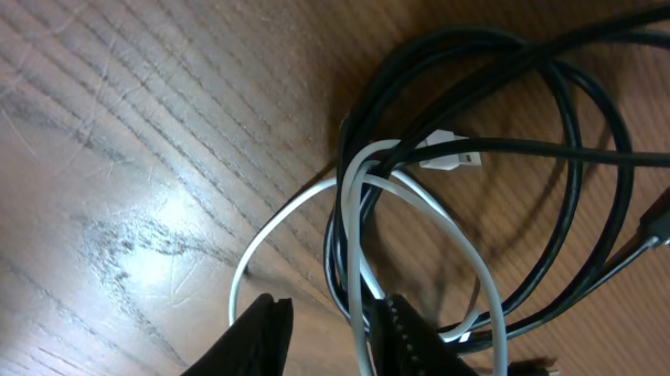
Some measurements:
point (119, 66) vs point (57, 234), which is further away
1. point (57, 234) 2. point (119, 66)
1

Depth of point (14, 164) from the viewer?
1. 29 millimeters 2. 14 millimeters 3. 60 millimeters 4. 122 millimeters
4

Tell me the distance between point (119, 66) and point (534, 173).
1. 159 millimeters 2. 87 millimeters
1

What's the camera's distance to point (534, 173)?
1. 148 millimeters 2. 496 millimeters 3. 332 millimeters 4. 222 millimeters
1

